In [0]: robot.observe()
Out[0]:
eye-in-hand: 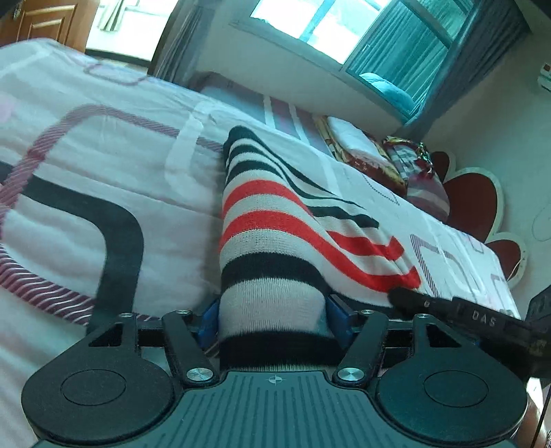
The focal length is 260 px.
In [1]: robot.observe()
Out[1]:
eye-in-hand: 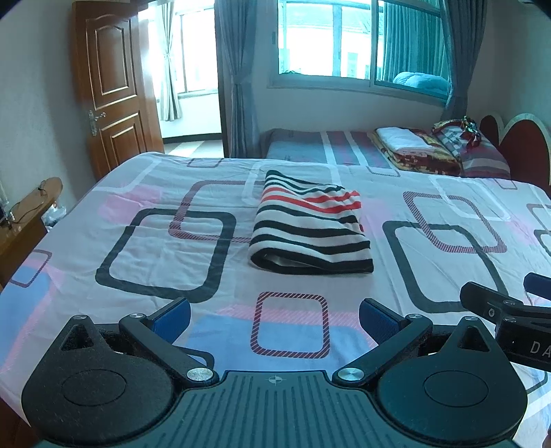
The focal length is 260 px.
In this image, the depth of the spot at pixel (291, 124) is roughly 195 centimeters.
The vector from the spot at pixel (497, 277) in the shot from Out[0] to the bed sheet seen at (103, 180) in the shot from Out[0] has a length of 113 centimeters.
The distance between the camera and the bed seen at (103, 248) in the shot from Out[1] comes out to 44 centimeters.
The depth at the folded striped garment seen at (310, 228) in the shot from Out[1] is 45 centimeters.
